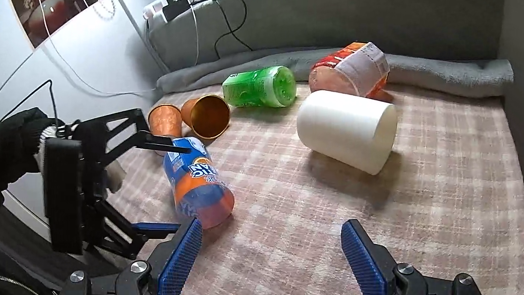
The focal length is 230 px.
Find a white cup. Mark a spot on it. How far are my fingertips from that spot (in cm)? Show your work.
Where the fingertips would meet: at (271, 224), depth ≈ 12.9 cm
White cup: at (354, 130), depth ≈ 19.7 cm
Ahead = object depth - fingertip depth = 19.7 - 12.9 = 6.8 cm
Right of the fingertips ≈ 7.5 cm
Down from the fingertips ≈ -6.4 cm
Straight-line distance = √(ahead² + right² + down²) = √(6.8² + 7.5² + (-6.4)²) = 12.0 cm
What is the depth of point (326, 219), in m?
0.216
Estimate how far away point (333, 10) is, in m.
0.312
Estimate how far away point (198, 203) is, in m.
0.229
